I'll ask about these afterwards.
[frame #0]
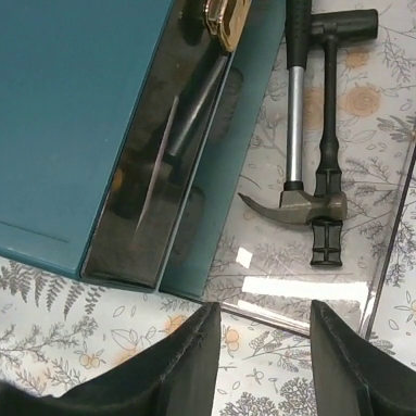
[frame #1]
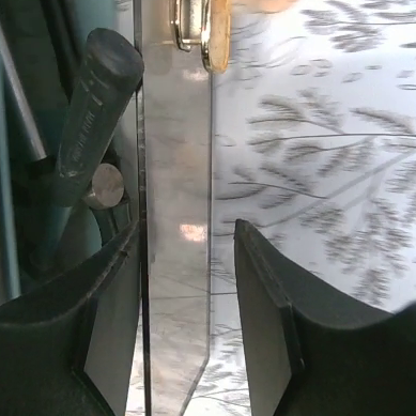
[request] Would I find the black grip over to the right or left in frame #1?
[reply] left
